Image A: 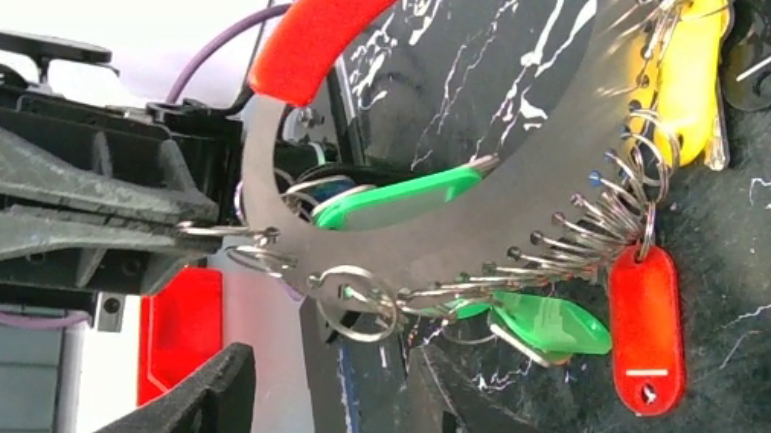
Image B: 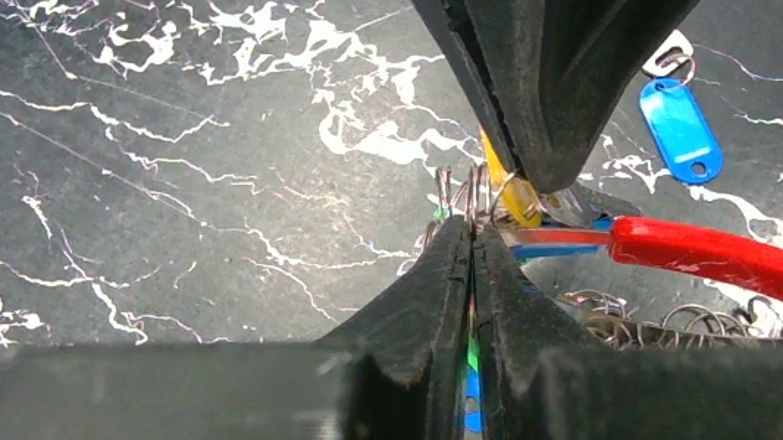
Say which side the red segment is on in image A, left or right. Right.
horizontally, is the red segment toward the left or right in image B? Right.
